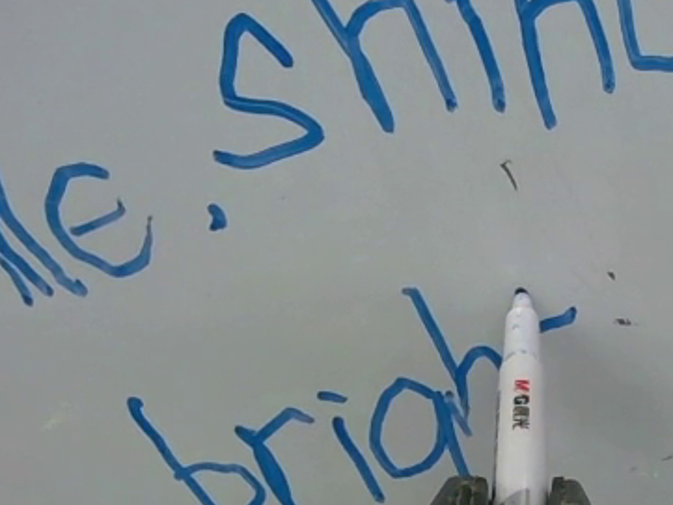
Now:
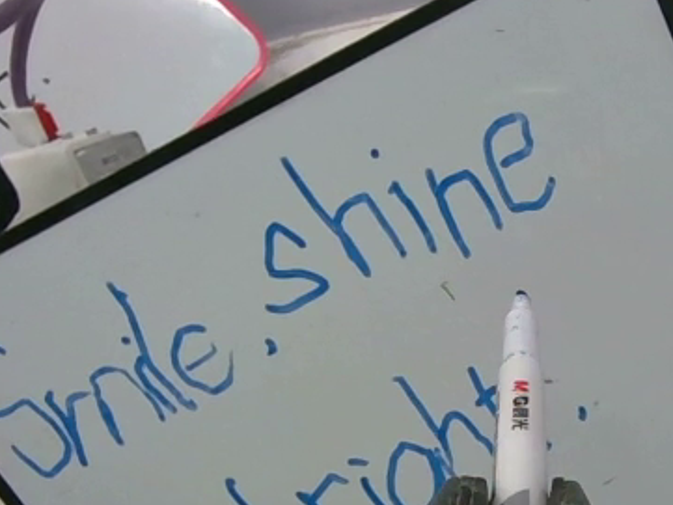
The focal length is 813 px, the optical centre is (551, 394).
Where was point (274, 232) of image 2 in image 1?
[241, 31]
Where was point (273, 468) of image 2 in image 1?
[201, 392]
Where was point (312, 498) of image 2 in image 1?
[258, 436]
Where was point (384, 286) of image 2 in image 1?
[413, 150]
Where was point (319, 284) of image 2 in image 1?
[308, 131]
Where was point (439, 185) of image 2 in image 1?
[529, 2]
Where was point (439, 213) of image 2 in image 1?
[520, 48]
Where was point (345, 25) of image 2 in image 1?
out of view
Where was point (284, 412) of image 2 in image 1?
[228, 317]
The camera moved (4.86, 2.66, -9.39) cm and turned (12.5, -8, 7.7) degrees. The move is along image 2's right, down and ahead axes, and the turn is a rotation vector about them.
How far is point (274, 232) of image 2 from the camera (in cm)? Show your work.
In image 1: (241, 31)
Lens distortion: small
Corrected for the turn = (241, 31) rotated by (-12.5, 8, -7.7) degrees = (351, 270)
Parallax in x = 351 - 274 = 77 px
Pixels from centre = 351 - 551 = -200 px
Depth = (focal length * move right - pixels from centre * move ahead) / parallax = (813 * 4.86 - (-200) * (-9.39)) / 77 = (3951.18 - 1878) / 77 = 2073.18 / 77 = 26.9 cm
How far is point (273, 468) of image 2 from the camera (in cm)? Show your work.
In image 1: (201, 392)
Lens distortion: small
Corrected for the turn = (201, 392) rotated by (-12.5, 8, -7.7) degrees = (335, 607)
Parallax in y = 607 - 468 = 139 px
Pixels from centre = 607 - 394 = 213 px
Depth = (focal length * move down - pixels from centre * move ahead) / parallax = (813 * 2.66 - 213 * (-9.39)) / 139 = (2162.58 - (-2000.07)) / 139 = 4162.65 / 139 = 29.9 cm
